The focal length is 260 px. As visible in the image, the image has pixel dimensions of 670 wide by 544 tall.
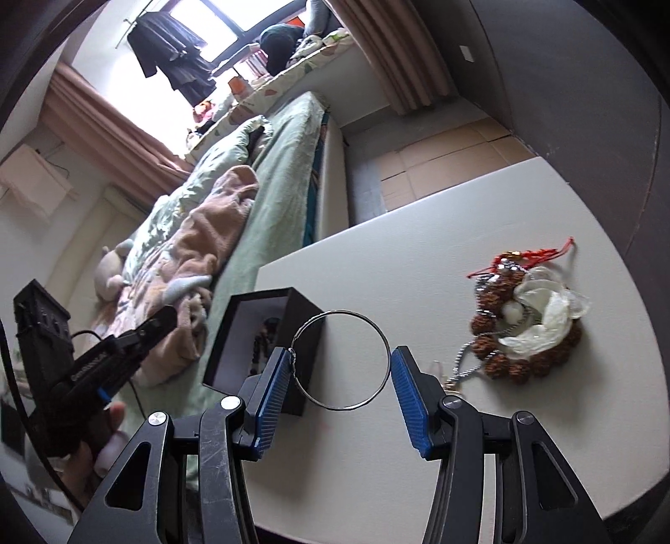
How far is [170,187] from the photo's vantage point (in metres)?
1.653

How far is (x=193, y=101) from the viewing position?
1.436 m

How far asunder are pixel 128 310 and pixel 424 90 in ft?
6.116

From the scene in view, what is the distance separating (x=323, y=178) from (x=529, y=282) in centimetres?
80.3

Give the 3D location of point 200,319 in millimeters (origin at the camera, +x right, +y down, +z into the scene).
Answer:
(-233, 53, 388)

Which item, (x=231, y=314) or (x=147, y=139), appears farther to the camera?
(x=147, y=139)

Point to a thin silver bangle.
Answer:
(341, 359)

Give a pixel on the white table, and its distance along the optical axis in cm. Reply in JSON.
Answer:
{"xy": [419, 268], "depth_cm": 24.2}

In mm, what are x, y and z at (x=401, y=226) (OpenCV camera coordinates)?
(71, -70, 281)

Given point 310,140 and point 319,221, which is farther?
point 310,140

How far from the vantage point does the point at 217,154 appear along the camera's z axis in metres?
0.780

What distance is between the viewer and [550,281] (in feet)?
0.455

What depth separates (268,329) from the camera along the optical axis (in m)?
0.278

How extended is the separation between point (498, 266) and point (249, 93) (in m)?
1.868

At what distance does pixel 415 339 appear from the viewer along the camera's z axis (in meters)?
0.209

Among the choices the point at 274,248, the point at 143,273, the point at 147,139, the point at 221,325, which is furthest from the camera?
the point at 147,139

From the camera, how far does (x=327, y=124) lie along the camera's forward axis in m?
1.174

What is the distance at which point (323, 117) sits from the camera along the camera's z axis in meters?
1.151

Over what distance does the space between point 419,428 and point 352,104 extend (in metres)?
1.753
